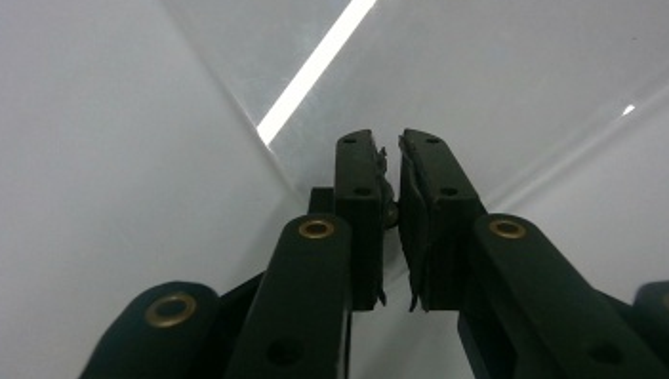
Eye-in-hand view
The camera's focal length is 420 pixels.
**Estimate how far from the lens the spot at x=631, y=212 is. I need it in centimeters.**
about 11.2cm

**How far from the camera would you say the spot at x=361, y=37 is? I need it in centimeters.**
about 13.0cm

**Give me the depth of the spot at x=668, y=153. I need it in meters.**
about 0.117m

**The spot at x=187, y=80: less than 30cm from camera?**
yep

